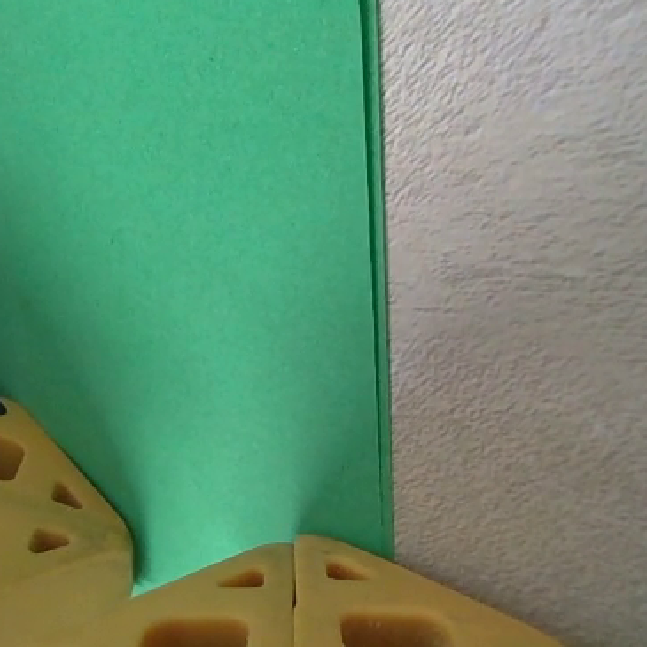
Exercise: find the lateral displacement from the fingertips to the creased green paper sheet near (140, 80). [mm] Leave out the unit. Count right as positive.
-21

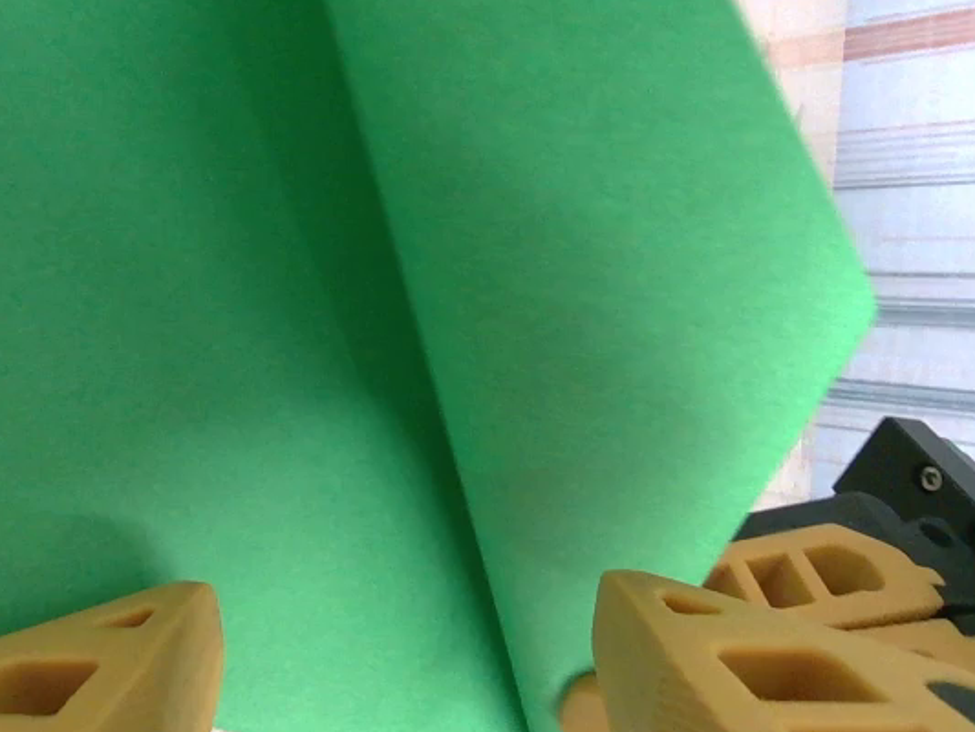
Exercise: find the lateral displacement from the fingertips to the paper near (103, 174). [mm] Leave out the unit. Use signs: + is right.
-37

